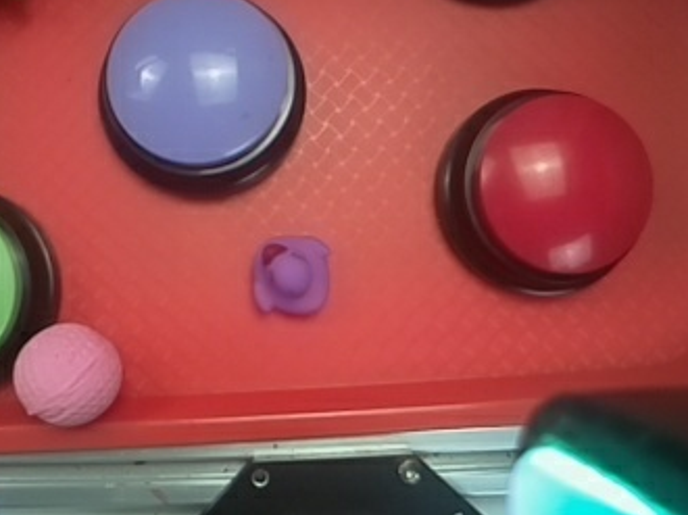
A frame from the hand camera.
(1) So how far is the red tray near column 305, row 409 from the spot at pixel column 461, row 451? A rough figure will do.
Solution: approx 3 inches
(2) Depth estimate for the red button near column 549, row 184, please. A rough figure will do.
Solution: 11 inches from the camera.
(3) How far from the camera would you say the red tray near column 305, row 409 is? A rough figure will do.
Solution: 11 inches, roughly.
